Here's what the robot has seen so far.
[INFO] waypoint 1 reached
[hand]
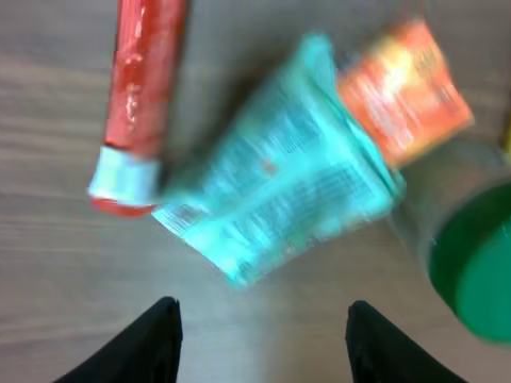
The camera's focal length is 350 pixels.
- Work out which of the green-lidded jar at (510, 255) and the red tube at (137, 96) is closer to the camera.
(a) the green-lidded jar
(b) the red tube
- a
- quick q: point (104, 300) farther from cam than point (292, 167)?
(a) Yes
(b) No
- a
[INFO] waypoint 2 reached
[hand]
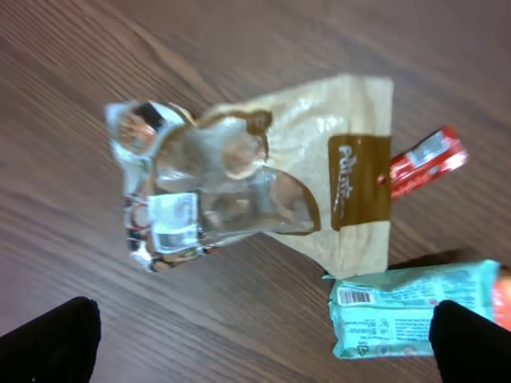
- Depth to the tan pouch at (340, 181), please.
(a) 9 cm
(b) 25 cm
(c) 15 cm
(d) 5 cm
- b
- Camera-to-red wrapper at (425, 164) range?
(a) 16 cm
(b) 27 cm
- b
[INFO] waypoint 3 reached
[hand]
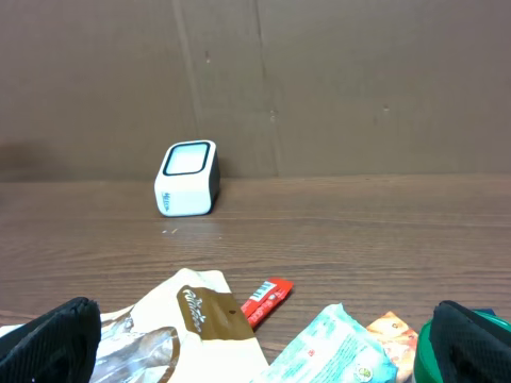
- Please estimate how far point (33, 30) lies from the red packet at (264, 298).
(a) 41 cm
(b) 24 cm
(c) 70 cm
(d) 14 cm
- c
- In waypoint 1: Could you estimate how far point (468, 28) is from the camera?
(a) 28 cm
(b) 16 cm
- b
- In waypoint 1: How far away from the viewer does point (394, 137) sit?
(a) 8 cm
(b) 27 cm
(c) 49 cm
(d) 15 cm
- d
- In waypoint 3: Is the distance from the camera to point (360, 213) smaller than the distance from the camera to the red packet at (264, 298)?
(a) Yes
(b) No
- b
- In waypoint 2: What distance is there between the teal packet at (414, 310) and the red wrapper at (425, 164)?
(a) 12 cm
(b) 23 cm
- a
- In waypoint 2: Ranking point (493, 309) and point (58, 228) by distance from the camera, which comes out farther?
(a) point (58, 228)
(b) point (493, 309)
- a
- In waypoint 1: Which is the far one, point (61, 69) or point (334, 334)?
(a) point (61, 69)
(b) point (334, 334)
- b
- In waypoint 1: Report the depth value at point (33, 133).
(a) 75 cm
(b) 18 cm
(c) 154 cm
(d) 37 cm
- b
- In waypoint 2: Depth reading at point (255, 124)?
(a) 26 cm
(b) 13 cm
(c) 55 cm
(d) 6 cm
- a
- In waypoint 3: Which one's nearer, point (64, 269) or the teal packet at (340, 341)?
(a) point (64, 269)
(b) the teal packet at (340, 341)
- b
